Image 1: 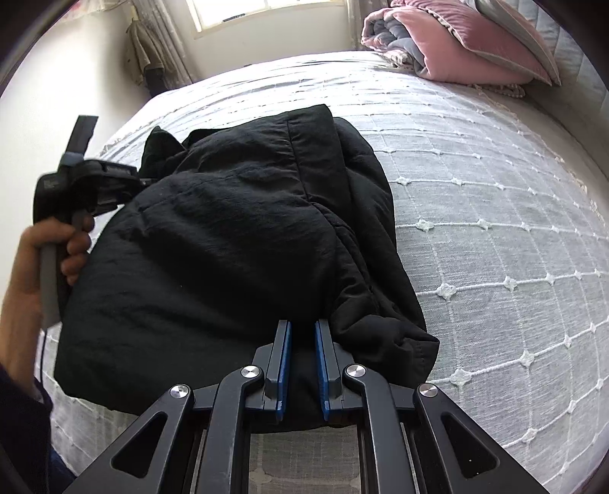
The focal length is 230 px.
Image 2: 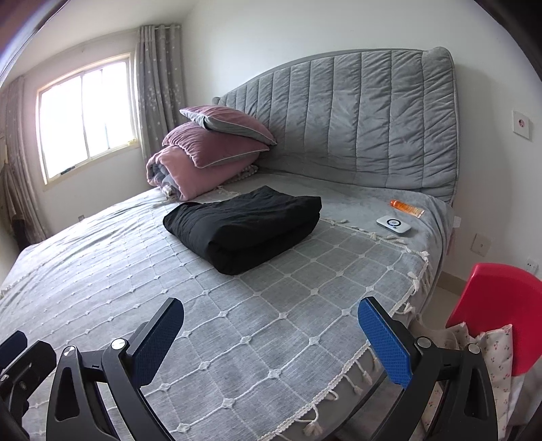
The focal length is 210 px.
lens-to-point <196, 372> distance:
240 millimetres
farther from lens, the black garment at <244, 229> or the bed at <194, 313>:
the black garment
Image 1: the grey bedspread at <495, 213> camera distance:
204 millimetres
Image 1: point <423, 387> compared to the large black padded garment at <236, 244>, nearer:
point <423, 387>
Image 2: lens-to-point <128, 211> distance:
994 millimetres
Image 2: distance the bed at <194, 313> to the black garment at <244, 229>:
186 millimetres
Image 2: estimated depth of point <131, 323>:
322 millimetres
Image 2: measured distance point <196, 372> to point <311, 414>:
165 millimetres
